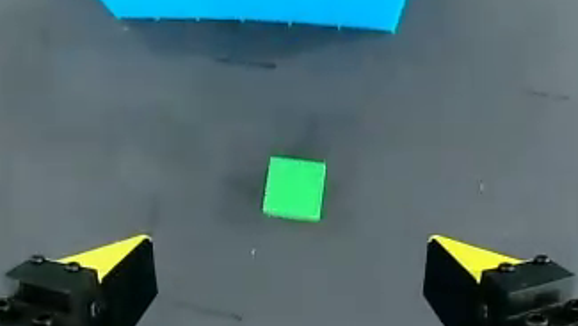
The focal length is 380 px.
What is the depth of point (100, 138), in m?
0.232
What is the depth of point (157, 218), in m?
0.213
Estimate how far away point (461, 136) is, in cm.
22.3
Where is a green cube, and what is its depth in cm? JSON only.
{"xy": [294, 189], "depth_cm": 18.9}
